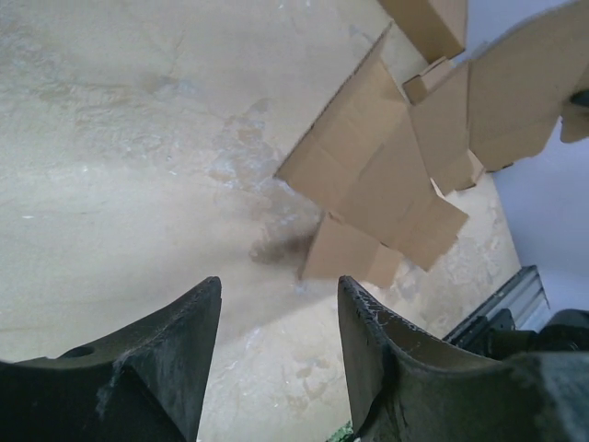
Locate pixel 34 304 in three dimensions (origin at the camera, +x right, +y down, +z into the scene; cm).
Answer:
(-16.3, 4.9, 21.8)

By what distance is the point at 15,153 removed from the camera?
229 mm

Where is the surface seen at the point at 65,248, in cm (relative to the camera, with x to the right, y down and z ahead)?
(-15.5, 1.6, 23.5)

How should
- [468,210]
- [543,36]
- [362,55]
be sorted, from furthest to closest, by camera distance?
[468,210]
[362,55]
[543,36]

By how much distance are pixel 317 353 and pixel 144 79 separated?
0.291 meters

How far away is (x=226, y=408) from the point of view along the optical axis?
0.280 metres

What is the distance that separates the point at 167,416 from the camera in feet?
0.283

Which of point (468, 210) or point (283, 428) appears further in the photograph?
point (468, 210)

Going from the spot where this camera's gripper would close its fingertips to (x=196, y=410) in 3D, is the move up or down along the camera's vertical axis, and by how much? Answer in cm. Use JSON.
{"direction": "down", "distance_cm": 3.4}

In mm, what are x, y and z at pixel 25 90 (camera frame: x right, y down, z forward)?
(-186, -90, 240)

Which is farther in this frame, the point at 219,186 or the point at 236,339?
the point at 219,186

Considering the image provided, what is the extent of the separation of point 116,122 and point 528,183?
758mm

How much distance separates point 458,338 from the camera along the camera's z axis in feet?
1.660

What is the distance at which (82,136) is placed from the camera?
0.256 m

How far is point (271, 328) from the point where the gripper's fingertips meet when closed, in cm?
18.7

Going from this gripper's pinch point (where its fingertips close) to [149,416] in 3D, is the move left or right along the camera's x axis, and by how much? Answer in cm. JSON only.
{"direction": "left", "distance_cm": 2.4}

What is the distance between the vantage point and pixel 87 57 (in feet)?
0.887

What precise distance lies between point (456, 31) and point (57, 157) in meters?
0.627

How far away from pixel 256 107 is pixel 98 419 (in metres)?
0.346

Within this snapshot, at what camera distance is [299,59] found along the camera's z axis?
0.426m

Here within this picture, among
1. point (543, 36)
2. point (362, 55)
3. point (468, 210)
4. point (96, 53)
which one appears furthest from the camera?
point (468, 210)

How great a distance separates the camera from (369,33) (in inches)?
21.30

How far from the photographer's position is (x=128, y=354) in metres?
0.071

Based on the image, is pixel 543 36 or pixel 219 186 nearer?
pixel 543 36

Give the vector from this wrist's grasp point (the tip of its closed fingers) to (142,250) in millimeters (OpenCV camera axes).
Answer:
(-109, -6, 118)

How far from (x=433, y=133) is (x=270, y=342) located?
22.5cm

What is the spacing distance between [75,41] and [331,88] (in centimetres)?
28.2
